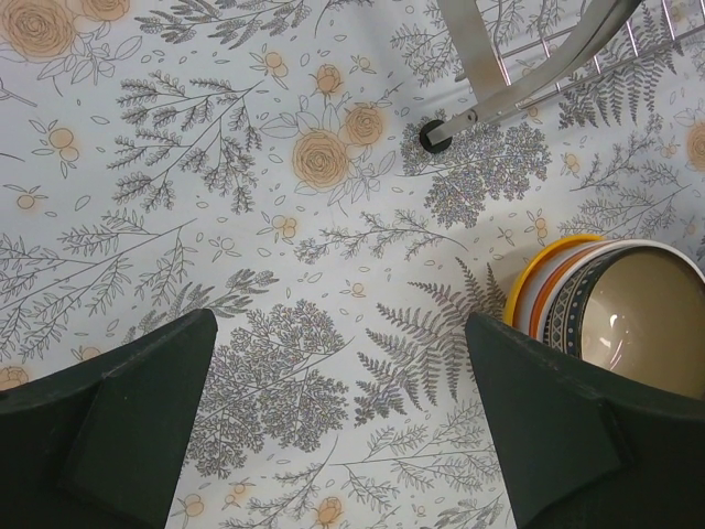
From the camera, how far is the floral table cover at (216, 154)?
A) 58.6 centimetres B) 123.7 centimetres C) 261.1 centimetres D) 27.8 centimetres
D

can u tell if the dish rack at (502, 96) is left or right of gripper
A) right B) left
A

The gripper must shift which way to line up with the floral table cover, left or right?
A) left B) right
A

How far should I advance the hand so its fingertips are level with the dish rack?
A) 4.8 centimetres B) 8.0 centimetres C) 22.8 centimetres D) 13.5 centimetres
D

